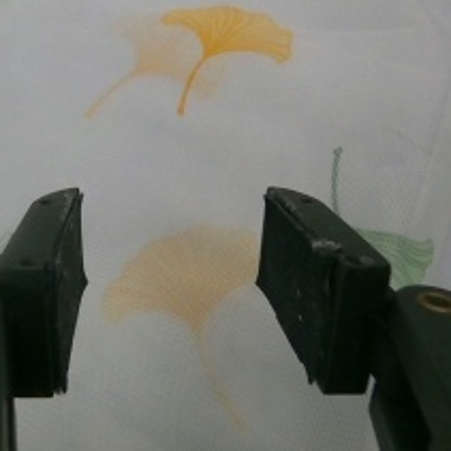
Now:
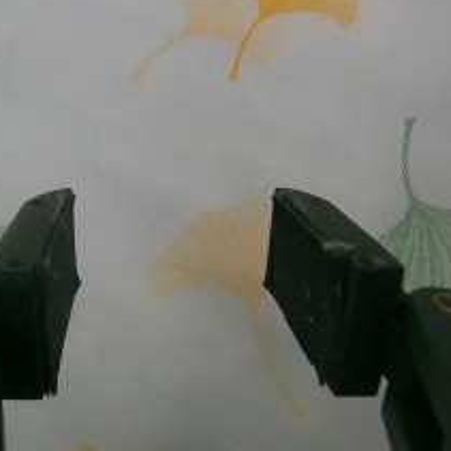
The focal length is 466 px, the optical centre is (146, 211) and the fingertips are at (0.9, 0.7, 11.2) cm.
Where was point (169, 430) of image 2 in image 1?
[118, 445]
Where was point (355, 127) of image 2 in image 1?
[290, 156]
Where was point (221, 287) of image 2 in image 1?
[168, 310]
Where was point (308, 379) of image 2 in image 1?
[248, 395]
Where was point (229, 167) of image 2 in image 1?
[177, 197]
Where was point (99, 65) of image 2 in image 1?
[56, 102]
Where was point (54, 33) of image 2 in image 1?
[14, 73]
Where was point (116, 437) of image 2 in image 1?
out of view
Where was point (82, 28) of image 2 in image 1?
[40, 68]
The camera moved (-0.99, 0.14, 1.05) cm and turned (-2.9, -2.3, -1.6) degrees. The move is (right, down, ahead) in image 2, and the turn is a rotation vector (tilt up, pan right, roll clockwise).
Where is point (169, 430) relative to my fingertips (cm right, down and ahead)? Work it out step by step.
Same point in image 1: (118, 445)
Lens distortion: small
Without the rotation = (118, 445) rotated by (2.9, 2.3, 1.6) degrees = (131, 415)
Disparity in x = 131 - 169 = -38 px
Pixels from centre = 131 - 146 = -15 px
Depth = (focal length * move right - pixels from centre * move ahead) / disparity = (466 * (-0.99) - (-15) * 1.05) / (-38) = (-461.34 - (-15.75)) / (-38) = -445.59 / (-38) = 11.7 cm
Right of the camera = (x - centre x) * depth / focal length = (169 - 146) * 11.7 / 466 = 0.6 cm
Down from the camera = (y - centre y) * depth / focal length = (430 - 211) * 11.7 / 466 = 5.5 cm
Offset = (right, down, depth) - fingertips = (0.6, 5.5, 11.7) - (0.9, 0.7, 11.2) = (-0.3, 4.8, 0.5) cm
Between the fingers? no
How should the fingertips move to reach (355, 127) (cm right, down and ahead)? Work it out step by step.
Same point in image 1: (290, 156)
Lens distortion: small
Without the rotation = (290, 156) rotated by (2.9, 2.3, 1.6) degrees = (314, 135)
Disparity in x = 314 - 355 = -41 px
Pixels from centre = 314 - 146 = 168 px
Depth = (focal length * move right - pixels from centre * move ahead) / disparity = (466 * (-0.99) - 168 * 1.05) / (-41) = (-461.34 - 176.4) / (-41) = -637.74 / (-41) = 15.6 cm
Right of the camera = (x - centre x) * depth / focal length = (355 - 146) * 15.6 / 466 = 7.0 cm
Down from the camera = (y - centre y) * depth / focal length = (127 - 211) * 15.6 / 466 = -2.8 cm
Offset = (right, down, depth) - fingertips = (7.0, -2.8, 15.6) - (0.9, 0.7, 11.2) = (6.1, -3.5, 4.4) cm
Between the fingers? no
